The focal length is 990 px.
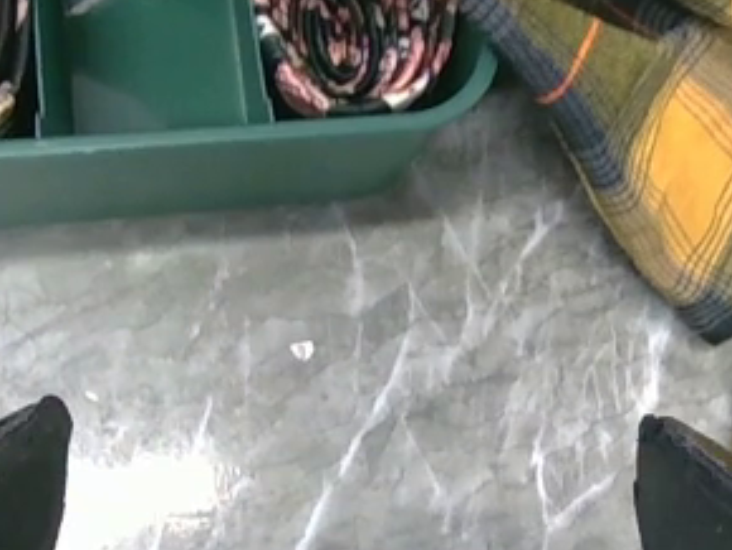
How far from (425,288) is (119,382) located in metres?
0.106

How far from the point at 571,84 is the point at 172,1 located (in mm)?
153

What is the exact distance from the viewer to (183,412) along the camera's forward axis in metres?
0.317

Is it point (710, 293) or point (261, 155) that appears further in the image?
point (710, 293)

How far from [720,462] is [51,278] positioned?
25.2cm

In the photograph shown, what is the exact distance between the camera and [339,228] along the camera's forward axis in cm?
34.1

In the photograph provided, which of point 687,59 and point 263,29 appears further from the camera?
point 687,59

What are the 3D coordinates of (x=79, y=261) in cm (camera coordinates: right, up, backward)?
(-9.3, 0.4, -32.5)

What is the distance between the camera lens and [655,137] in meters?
0.313

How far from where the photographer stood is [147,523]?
12.07 inches

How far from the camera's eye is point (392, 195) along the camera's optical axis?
1.138 ft

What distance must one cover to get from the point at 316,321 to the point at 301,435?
38 mm

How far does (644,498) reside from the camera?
14.3 cm

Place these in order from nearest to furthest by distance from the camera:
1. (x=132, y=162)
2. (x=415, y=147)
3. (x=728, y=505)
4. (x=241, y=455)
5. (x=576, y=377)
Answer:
(x=728, y=505)
(x=132, y=162)
(x=415, y=147)
(x=241, y=455)
(x=576, y=377)

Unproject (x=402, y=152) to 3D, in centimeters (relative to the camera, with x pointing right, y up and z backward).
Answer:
(1.1, 3.6, -29.2)

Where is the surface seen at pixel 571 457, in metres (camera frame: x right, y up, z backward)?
(0.070, -0.062, -0.331)

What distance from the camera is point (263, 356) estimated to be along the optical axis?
0.326 metres

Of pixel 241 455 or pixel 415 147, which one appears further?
pixel 241 455

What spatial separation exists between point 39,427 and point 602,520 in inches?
9.25

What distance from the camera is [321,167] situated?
0.295 m

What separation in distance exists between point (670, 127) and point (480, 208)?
70mm

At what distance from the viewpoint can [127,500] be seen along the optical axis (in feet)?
1.009

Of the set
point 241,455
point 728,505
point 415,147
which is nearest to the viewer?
point 728,505
